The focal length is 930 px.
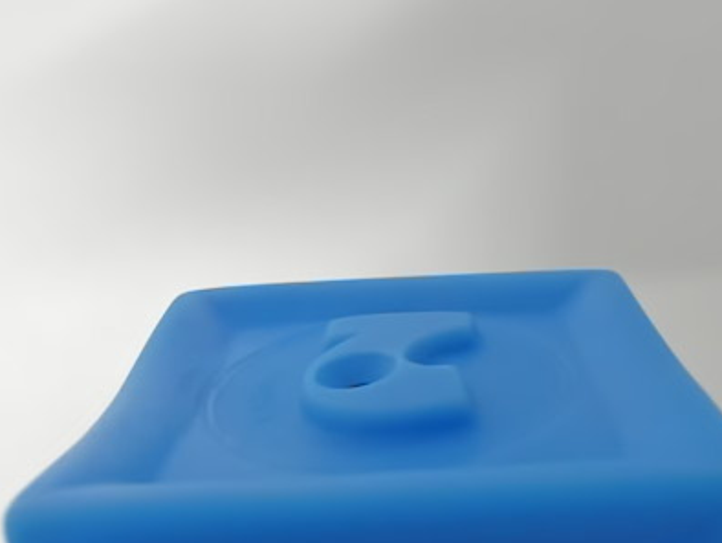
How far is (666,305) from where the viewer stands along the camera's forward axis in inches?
7.86

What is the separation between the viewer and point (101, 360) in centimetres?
21.2

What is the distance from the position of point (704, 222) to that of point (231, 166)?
0.10 m

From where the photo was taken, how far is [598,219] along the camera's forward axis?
196 millimetres

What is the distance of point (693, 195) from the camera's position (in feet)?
0.63

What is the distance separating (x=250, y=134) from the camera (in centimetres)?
19.6

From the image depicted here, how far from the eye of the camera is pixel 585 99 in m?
0.19

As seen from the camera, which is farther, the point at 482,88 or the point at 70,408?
the point at 70,408

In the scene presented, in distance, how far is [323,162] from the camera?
0.20 meters

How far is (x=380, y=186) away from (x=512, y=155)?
0.03 metres

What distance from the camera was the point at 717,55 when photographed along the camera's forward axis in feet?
0.61

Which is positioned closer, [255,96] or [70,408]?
[255,96]

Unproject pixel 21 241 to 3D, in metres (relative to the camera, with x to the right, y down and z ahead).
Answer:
(-0.073, -0.006, 0.205)

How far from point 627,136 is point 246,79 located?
0.08 m

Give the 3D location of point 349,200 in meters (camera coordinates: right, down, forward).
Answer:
(-0.002, -0.015, 0.198)

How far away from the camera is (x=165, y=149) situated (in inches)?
7.80

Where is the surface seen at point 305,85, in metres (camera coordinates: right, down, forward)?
(-0.011, -0.038, 0.193)

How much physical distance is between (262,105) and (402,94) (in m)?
0.03

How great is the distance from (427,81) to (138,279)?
7.6cm

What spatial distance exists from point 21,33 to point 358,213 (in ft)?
0.25
